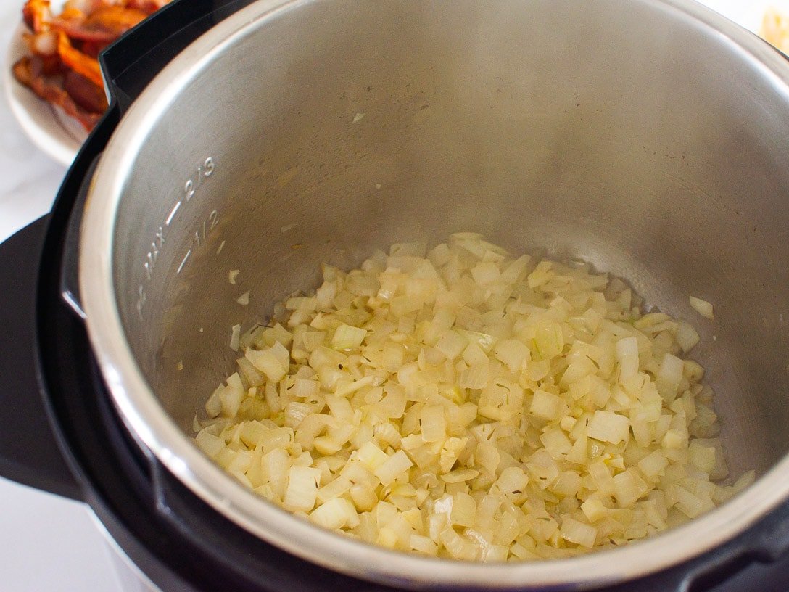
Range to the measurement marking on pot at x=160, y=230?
~38.2 cm
